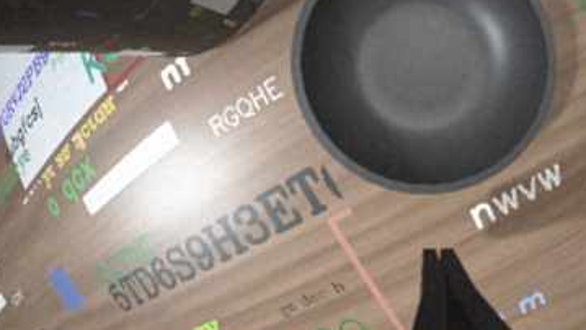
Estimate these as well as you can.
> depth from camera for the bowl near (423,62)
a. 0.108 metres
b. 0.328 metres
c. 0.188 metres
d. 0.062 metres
a
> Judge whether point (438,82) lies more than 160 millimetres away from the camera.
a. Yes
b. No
b
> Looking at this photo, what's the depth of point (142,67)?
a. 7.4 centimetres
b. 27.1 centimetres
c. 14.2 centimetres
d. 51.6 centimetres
c
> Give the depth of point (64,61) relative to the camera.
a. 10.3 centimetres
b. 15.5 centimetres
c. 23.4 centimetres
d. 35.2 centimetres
b
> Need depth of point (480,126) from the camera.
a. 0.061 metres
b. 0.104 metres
b
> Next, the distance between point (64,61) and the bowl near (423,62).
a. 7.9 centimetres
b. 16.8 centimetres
b
